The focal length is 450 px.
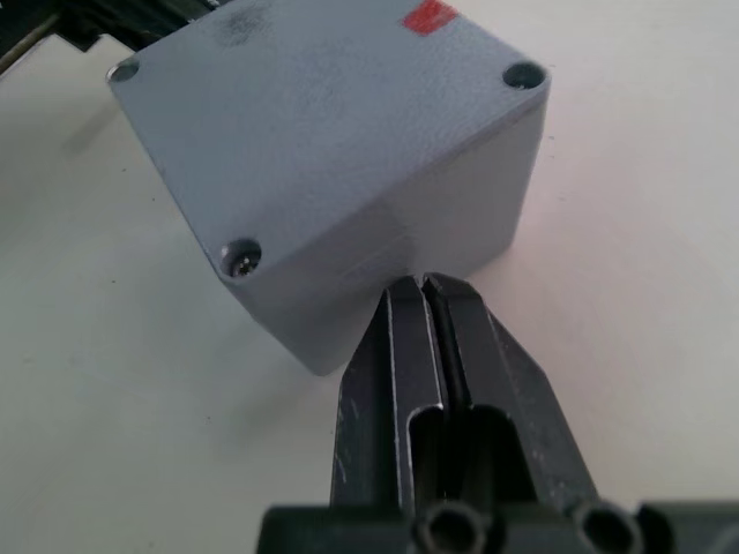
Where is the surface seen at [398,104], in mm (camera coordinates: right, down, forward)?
(5, -32, 84)

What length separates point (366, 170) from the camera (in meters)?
0.077

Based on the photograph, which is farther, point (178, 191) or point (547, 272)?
point (547, 272)

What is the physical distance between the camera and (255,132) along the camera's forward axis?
8.6cm

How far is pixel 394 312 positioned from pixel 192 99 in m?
0.061

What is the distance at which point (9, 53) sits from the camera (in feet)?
0.451

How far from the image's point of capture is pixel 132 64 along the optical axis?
10.4 cm

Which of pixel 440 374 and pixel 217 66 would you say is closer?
pixel 440 374

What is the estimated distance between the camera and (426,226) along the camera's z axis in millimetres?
90

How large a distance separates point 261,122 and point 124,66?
4.4 cm

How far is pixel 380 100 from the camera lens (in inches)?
3.33

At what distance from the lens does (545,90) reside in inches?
3.19

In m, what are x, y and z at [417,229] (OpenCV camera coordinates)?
(0.009, -0.009, 0.089)

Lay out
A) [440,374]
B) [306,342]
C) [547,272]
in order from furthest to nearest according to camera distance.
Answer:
[547,272] > [306,342] > [440,374]

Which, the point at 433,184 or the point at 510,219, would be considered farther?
the point at 510,219

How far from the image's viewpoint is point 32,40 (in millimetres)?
141

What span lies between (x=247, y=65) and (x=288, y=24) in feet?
0.049

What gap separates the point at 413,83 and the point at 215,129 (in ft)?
0.130

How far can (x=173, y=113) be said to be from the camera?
9.2cm

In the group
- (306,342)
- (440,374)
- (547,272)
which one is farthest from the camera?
(547,272)

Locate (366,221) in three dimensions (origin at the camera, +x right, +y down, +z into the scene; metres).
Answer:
(-0.001, -0.009, 0.077)

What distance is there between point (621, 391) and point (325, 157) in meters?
0.090
